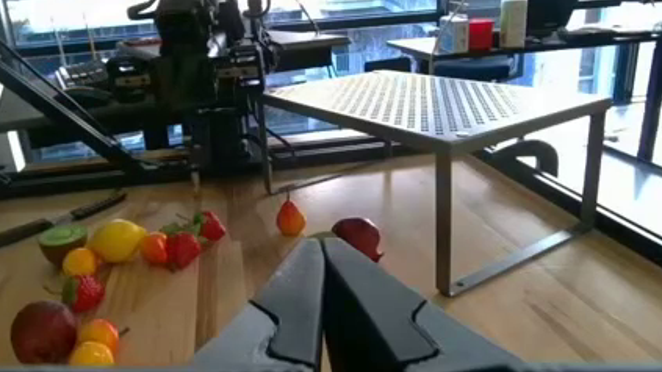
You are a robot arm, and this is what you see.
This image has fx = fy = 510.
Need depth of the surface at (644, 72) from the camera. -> Roughly 3868 mm from the viewpoint.
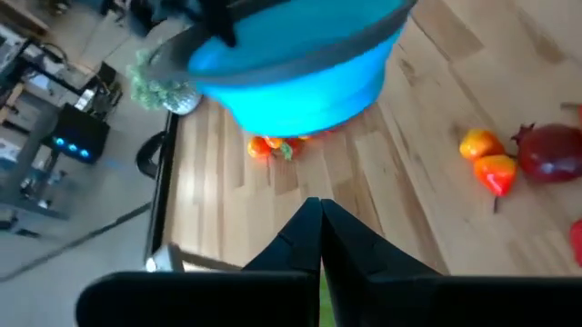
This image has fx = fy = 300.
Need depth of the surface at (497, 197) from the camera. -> Roughly 265 mm from the viewpoint.
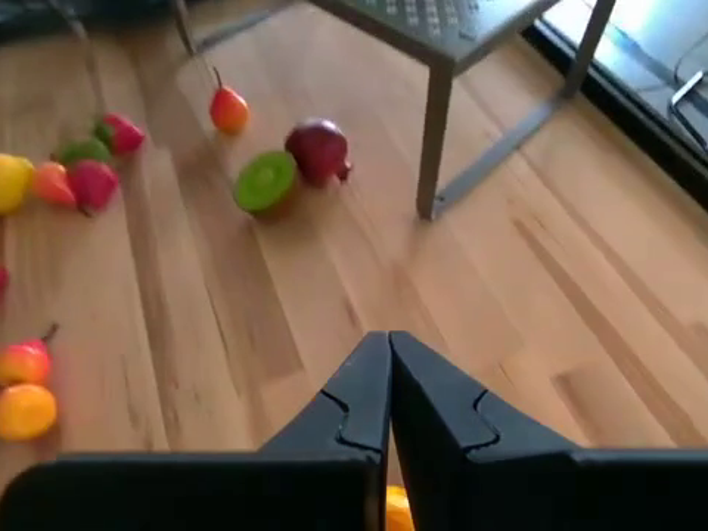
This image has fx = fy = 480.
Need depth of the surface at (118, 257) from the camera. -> Roughly 336 mm from the viewpoint.
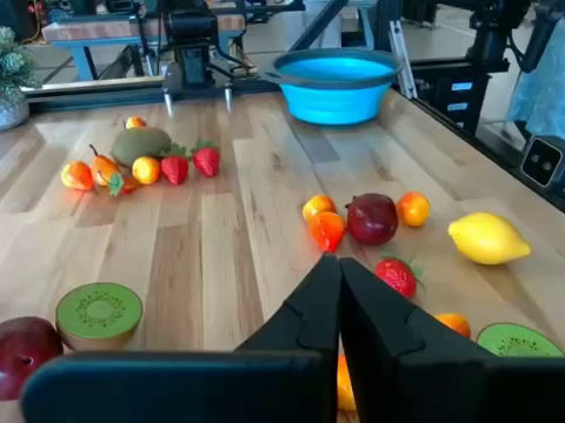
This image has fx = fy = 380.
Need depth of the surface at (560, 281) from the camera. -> Roughly 299 mm from the viewpoint.
